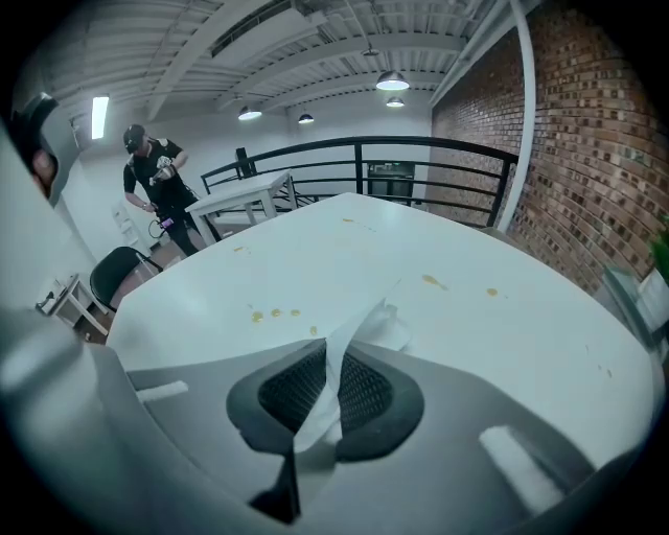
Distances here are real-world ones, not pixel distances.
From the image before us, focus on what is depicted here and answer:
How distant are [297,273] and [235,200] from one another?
2.727 feet

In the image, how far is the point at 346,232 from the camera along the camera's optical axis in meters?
0.236

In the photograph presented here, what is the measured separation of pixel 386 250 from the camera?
7.48 inches

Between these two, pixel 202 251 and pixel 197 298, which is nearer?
pixel 197 298

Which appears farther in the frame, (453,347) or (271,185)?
(271,185)

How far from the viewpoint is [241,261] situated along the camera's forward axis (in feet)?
0.677

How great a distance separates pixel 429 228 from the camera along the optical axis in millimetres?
222

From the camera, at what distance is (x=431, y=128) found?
3644 mm

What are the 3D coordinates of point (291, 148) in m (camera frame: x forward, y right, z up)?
(1.416, -0.421, 1.153)

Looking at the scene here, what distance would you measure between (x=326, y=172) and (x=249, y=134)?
8.595 feet

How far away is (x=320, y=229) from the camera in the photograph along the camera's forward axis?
0.253 m

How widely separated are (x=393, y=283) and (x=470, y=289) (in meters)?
0.081

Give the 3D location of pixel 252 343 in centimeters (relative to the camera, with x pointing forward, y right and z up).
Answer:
(11.2, -6.5, -6.8)

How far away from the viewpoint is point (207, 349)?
10.7cm

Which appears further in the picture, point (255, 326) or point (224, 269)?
point (224, 269)

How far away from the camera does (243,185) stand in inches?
35.90

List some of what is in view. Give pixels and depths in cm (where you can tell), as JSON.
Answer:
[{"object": "black railing", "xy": [418, 157], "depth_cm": 430.8}, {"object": "tissue", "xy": [384, 325], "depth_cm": 10.2}, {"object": "person", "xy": [158, 183]}]

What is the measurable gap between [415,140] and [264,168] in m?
4.696
